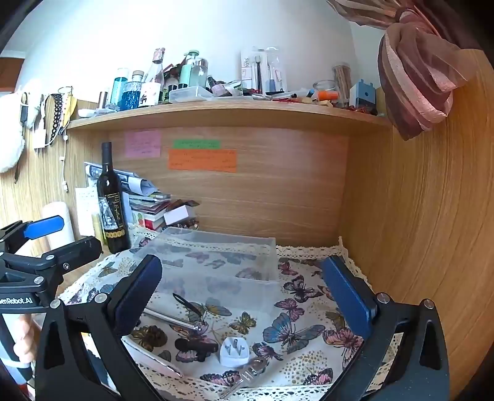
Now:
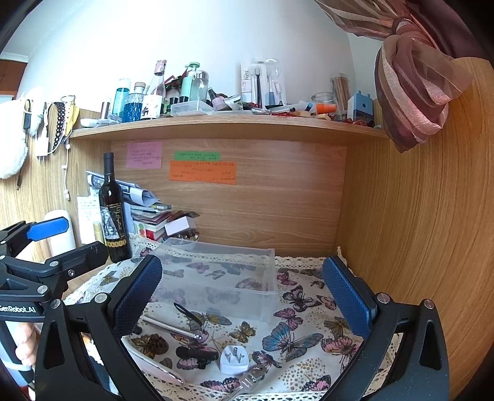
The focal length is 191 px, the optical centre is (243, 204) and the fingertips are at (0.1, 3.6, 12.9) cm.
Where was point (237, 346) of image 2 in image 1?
[237, 338]
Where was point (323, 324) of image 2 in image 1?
[324, 315]
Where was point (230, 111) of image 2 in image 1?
[230, 96]
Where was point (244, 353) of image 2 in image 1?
[245, 345]
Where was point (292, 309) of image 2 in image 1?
[293, 299]
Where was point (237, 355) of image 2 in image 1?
[237, 347]
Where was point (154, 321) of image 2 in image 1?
[153, 312]
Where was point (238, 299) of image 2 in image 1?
[238, 288]
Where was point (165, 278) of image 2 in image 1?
[165, 268]
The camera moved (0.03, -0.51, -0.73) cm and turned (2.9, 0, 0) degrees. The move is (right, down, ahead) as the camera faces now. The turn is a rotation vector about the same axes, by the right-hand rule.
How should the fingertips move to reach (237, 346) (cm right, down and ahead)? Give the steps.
Match in image 1: (237, 338)
Lens distortion: too large to triangulate
Depth by eye: about 19.2 cm
Right of the camera: about -0.8 cm
Down from the camera: about 18.0 cm
From the fingertips = (right, down, depth) - fingertips = (-0.8, 18.0, 19.2) - (0.1, 3.6, 12.9) = (-0.9, 14.4, 6.3) cm
Would closing now pinch that exact spot? no
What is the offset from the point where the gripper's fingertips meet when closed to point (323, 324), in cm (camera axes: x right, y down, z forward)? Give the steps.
Match in image 1: (324, 315)
Lens distortion: too large to triangulate
Depth by eye: about 24.1 cm
Right of the camera: about 12.7 cm
Down from the camera: about 19.2 cm
From the fingertips = (right, down, depth) - fingertips = (12.7, 19.2, 24.1) - (0.1, 3.6, 12.9) = (12.6, 15.6, 11.2) cm
Would closing now pinch that exact spot? no
